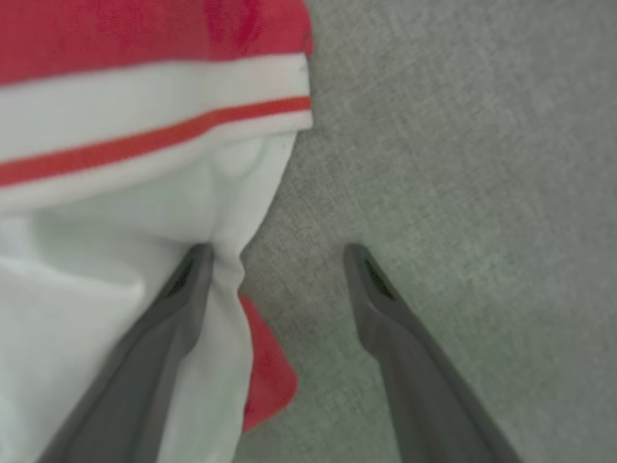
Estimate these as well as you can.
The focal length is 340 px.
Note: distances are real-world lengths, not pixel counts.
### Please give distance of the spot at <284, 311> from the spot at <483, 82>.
It comes to 86 millimeters.

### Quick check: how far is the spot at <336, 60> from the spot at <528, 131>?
Roughly 62 millimeters in a straight line.

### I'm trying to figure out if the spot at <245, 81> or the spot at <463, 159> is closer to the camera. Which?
Closer: the spot at <245, 81>

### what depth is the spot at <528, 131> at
Its depth is about 104 millimeters.

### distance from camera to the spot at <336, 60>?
Somewhere near 86 millimeters.

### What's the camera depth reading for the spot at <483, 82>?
Close to 97 millimeters.

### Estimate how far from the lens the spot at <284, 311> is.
Approximately 101 millimeters.

